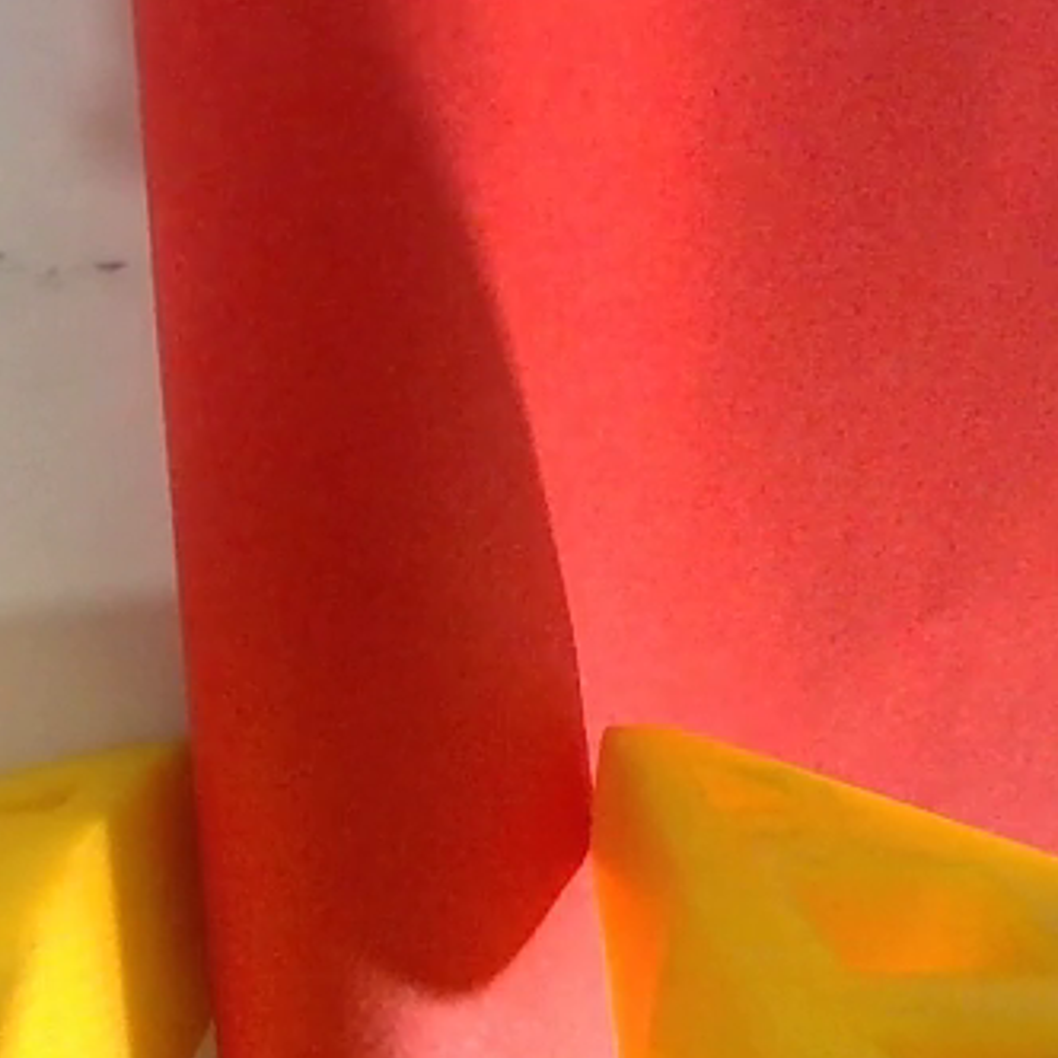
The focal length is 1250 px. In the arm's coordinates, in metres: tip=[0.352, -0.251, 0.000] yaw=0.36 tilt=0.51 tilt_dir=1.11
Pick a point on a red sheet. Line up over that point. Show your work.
Red sheet: at (642, 14)
Spot straight below the gripper: (384, 788)
Gap right in the picture ≈ 0.017 m
Gap up in the picture ≈ 0.058 m
Picture right, in the arm's axes = (cos(yaw), sin(yaw)) = (cos(0.36), sin(0.36)) = (0.936, 0.352)
Picture up, in the arm's axes = (-sin(yaw), cos(yaw)) = (-0.352, 0.936)
Move = gap right · picture right + gap up · picture up = 0.017 · (0.936, 0.352) + 0.058 · (-0.352, 0.936) = (-0.005, 0.060) m
Goal = tip + move = (0.352, -0.251) + (-0.005, 0.060) = (0.347, -0.191) m
Distance to move = √((-0.005)² + 0.060²) = 0.060 m
Lined up before moving (within 0.02 m)? 0.060 ≥ 0.02, so no
